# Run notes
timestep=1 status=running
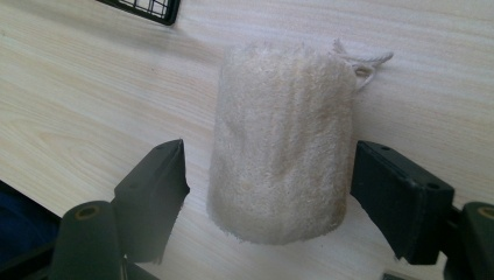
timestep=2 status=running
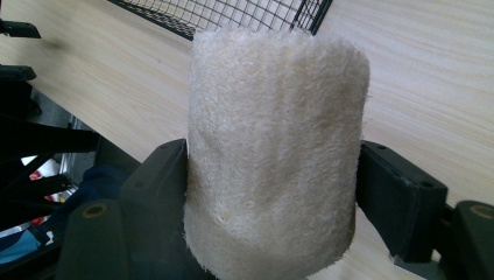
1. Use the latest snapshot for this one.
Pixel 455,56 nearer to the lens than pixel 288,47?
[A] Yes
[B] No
[B] No
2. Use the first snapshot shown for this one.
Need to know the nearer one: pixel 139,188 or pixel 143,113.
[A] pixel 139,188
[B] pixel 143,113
[A] pixel 139,188
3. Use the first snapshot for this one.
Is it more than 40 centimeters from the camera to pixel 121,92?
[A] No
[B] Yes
[A] No
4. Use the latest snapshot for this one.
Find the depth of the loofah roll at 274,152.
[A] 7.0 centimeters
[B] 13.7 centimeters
[A] 7.0 centimeters
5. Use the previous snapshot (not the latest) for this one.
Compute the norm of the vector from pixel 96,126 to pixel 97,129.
0.3 centimeters
